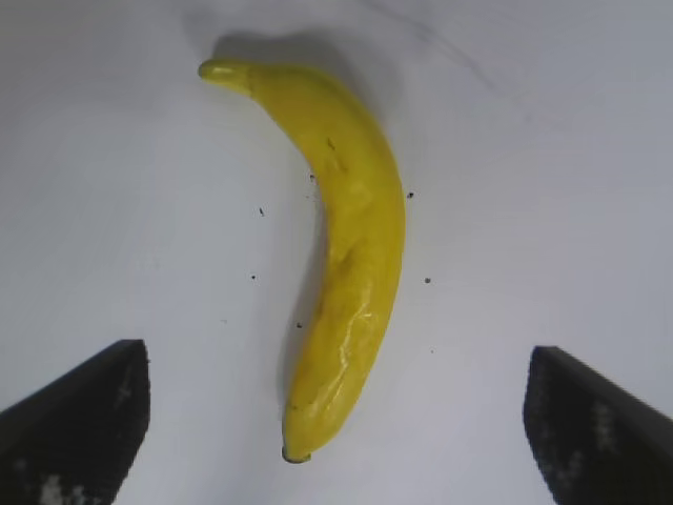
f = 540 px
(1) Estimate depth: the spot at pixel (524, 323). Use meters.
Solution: 0.27 m
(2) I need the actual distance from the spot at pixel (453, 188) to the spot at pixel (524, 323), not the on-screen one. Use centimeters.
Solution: 8 cm
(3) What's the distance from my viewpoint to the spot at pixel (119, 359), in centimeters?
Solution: 10 cm
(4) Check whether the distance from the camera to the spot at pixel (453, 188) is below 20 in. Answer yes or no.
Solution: yes
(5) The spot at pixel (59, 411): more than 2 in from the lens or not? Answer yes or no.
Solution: yes
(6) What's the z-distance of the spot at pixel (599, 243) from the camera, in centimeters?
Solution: 27 cm
